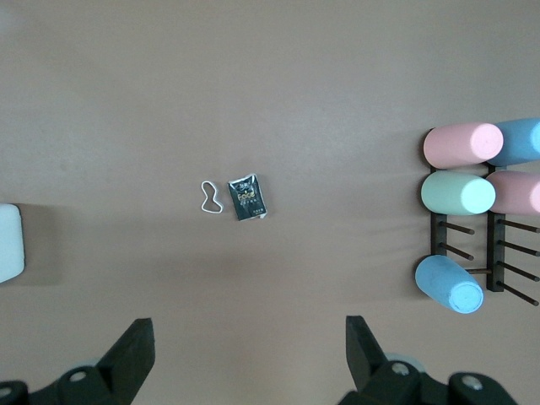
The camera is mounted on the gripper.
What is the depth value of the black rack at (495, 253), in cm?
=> approximately 60.0 centimetres
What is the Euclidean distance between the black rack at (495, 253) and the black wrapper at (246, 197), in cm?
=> approximately 47.2 centimetres
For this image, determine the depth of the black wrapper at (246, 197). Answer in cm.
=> approximately 58.1 centimetres
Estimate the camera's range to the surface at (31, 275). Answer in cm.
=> approximately 63.3 centimetres
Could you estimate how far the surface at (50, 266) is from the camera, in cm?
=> approximately 63.0 centimetres
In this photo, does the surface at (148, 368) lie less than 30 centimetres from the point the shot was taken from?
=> yes
